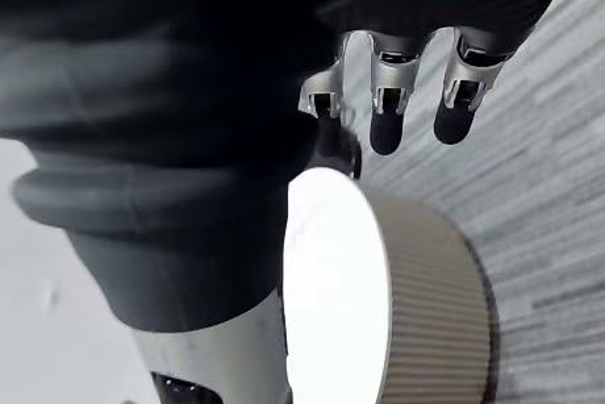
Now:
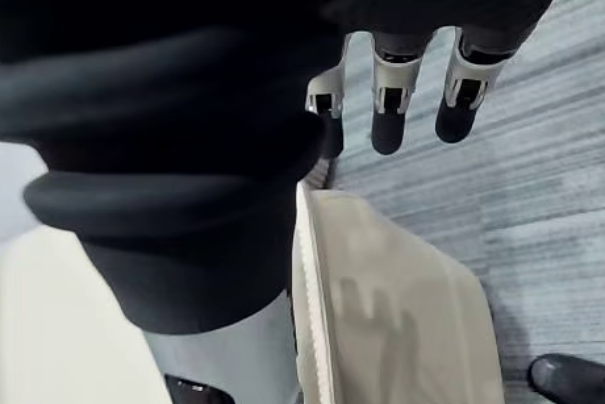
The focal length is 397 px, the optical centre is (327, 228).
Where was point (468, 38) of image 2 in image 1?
on the gripper
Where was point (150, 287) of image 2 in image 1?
on the gripper
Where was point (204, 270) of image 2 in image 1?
on the gripper
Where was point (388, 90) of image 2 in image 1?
on the gripper
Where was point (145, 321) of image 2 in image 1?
on the gripper
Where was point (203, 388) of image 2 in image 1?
on the gripper
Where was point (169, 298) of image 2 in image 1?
on the gripper
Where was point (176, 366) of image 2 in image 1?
on the gripper
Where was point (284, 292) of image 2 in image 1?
on the gripper
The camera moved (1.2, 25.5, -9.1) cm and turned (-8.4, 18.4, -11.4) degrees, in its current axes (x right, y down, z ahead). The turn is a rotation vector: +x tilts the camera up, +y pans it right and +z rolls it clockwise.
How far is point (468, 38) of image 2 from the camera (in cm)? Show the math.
Match in image 1: it moves with the camera, so can't triangulate
Depth by eye ≈ 11.2 cm
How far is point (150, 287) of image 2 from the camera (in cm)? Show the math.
Match in image 1: it moves with the camera, so can't triangulate
Depth by eye ≈ 6.2 cm
